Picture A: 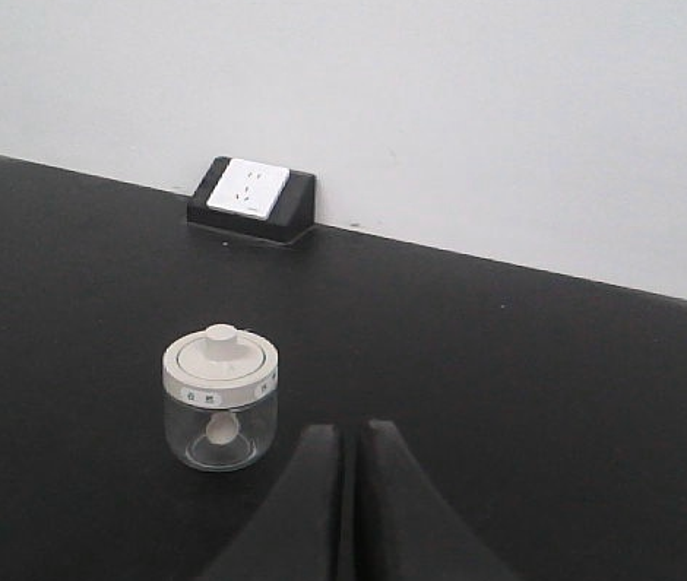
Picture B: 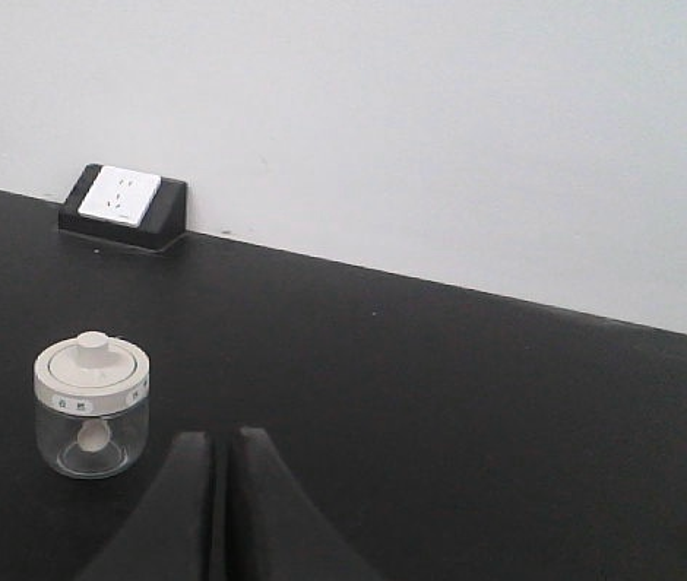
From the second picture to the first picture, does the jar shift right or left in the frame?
Right.

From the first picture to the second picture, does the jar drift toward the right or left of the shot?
Left.

